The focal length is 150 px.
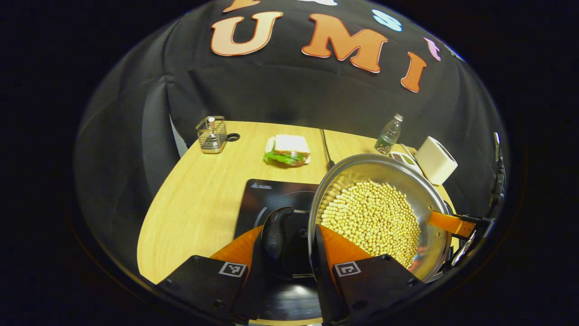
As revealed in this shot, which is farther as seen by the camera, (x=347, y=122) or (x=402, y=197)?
(x=347, y=122)

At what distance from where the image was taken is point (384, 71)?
0.39 meters

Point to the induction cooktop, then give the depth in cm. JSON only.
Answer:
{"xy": [271, 199], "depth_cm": 28.4}

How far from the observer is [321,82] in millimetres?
486

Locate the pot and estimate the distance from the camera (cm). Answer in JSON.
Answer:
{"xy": [389, 199], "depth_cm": 21.3}

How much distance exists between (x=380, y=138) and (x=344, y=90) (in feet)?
0.89

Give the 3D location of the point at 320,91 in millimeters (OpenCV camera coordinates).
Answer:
(133, -345, 520)

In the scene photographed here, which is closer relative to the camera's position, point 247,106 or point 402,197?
point 402,197

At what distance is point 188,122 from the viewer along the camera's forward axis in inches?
25.78

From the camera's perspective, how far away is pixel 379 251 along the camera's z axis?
0.472 feet

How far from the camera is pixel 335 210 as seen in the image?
0.19 metres

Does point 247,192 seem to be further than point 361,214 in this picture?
Yes

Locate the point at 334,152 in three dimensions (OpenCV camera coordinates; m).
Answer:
(0.171, -0.051, 0.514)

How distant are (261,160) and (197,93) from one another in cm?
55.3

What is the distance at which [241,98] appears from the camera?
1.852 feet

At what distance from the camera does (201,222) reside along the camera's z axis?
0.828ft

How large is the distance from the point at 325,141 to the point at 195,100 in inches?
26.93

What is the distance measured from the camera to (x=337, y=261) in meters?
0.07

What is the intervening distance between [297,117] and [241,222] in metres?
0.55
